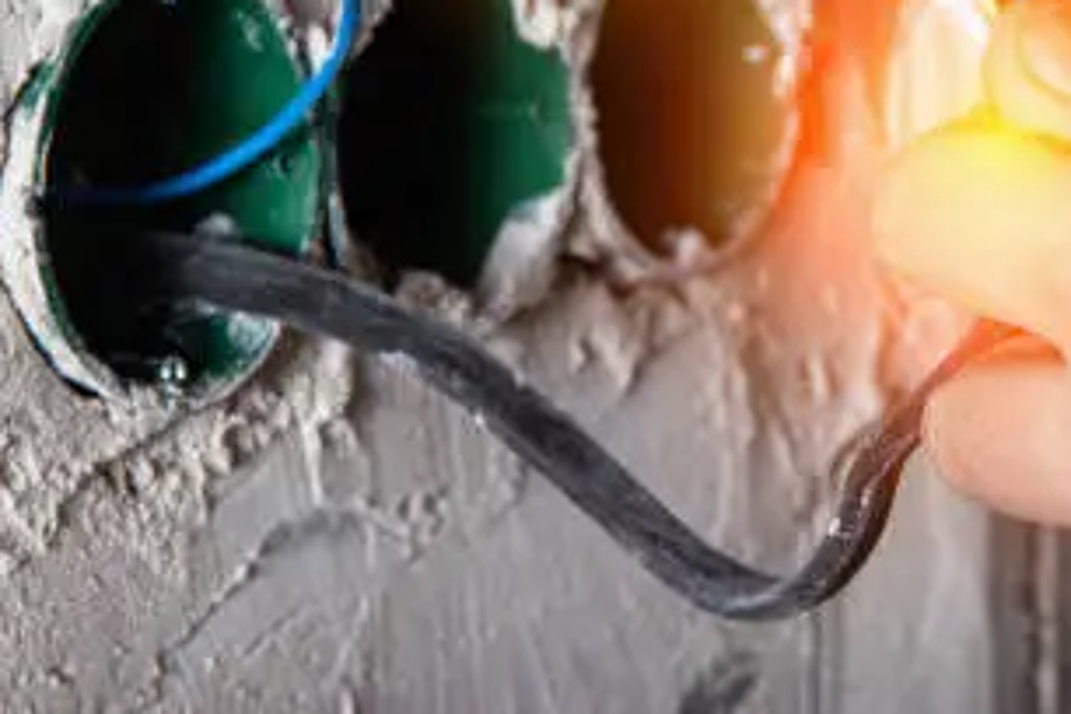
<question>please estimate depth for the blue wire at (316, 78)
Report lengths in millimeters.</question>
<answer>586mm.</answer>
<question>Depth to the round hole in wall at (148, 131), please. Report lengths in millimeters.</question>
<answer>583mm.</answer>
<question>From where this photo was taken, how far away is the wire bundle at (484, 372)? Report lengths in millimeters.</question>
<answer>586mm.</answer>
